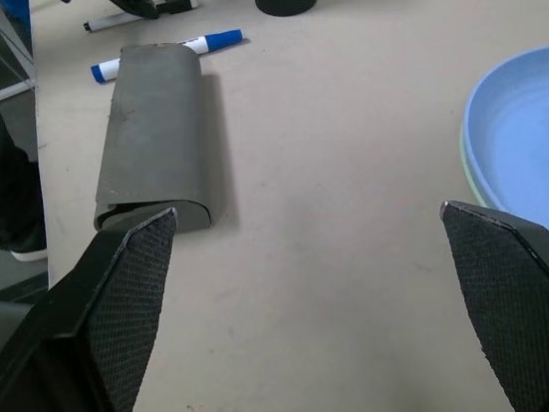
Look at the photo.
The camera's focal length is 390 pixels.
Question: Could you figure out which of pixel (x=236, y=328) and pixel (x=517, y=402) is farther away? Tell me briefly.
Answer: Farther: pixel (x=236, y=328)

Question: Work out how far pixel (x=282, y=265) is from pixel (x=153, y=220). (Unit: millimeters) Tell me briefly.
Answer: 130mm

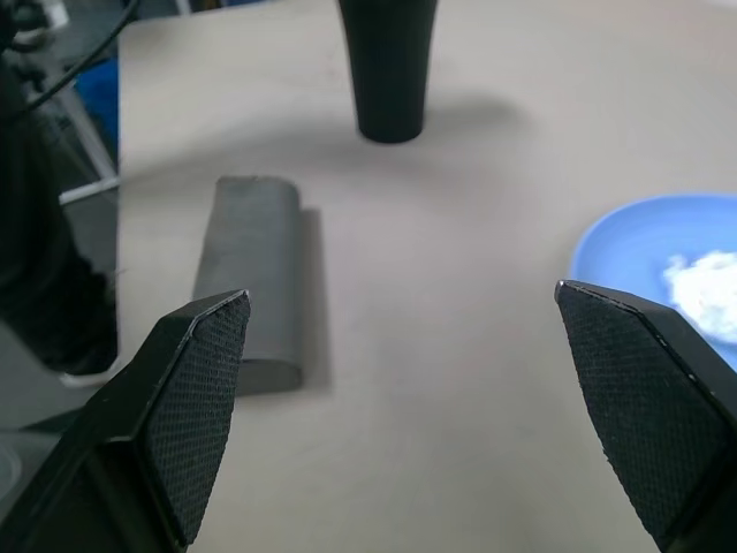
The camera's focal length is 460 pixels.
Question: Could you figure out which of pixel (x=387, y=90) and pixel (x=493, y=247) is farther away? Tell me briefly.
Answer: Farther: pixel (x=387, y=90)

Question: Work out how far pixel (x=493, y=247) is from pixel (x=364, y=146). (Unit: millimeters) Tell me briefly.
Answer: 161mm

